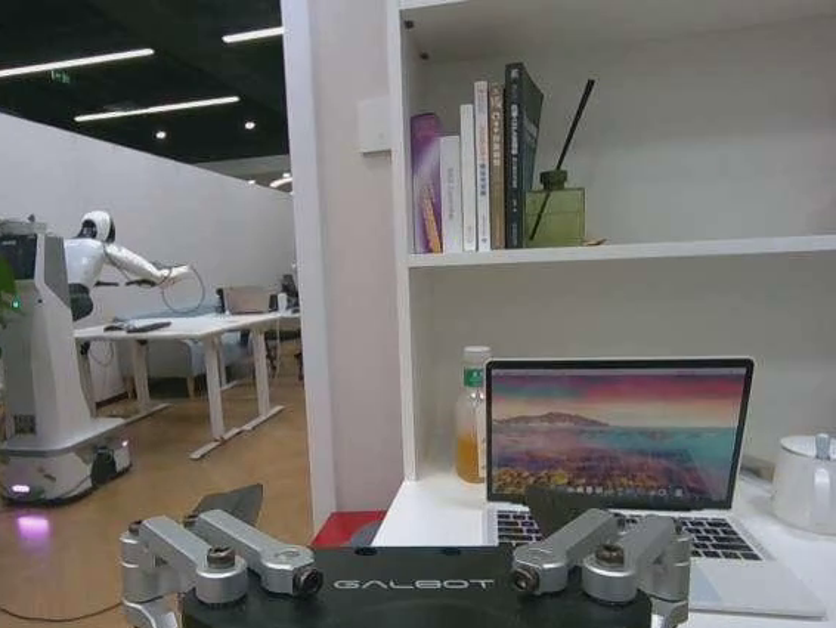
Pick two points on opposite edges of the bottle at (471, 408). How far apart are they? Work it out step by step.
Physical span ≈ 20.6 cm
Opposite edges: (469, 482), (473, 346)
Apparent span = √((473 − 469)² + (482 − 346)²) = 136 px
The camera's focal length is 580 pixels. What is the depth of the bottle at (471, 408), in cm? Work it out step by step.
Depth = focal length × physical span ÷ apparent span = 580 × 20.6 ÷ 136 = 87.9 cm
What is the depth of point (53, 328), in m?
2.655
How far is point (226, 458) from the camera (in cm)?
327.2
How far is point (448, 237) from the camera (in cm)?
87.4
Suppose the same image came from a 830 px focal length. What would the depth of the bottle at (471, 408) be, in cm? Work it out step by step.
Depth = focal length × physical span ÷ apparent span = 830 × 20.6 ÷ 136 = 125.7 cm
